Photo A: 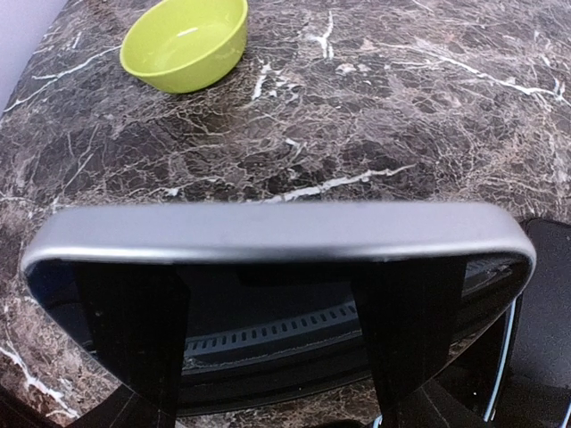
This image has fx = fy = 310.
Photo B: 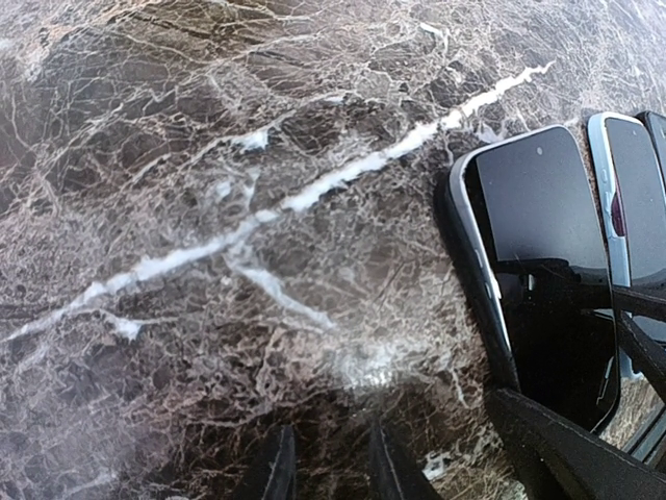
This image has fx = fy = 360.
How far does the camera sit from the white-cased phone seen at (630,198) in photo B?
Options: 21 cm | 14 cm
14 cm
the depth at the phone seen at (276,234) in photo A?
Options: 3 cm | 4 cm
4 cm
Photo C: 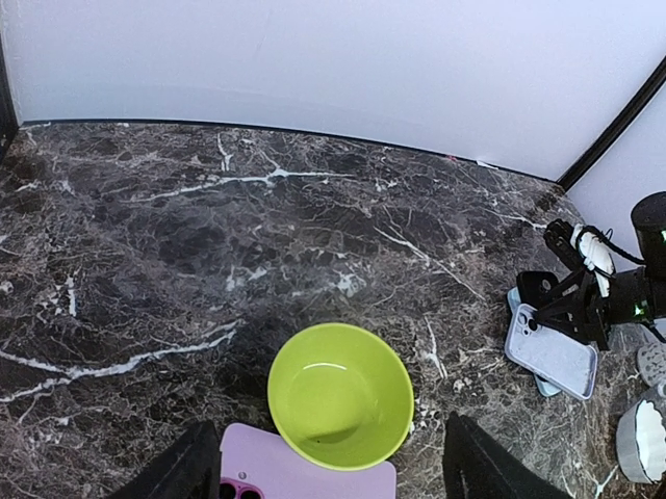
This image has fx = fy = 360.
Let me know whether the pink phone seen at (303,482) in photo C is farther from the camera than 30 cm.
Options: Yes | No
No
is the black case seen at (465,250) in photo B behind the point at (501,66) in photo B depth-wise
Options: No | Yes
No
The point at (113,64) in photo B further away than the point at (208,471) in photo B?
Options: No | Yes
Yes
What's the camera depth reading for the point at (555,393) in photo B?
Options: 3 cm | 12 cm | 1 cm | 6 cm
12 cm
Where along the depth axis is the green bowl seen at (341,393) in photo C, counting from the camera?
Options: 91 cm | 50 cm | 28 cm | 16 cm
28 cm
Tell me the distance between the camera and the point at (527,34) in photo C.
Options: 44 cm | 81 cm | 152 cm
44 cm
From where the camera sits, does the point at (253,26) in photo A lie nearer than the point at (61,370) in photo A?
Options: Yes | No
No
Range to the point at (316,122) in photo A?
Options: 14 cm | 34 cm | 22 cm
22 cm
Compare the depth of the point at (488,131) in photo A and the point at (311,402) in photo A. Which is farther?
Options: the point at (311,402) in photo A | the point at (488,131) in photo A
the point at (488,131) in photo A
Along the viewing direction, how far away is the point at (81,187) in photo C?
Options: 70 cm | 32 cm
32 cm
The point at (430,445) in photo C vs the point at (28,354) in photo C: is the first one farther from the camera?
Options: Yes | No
Yes
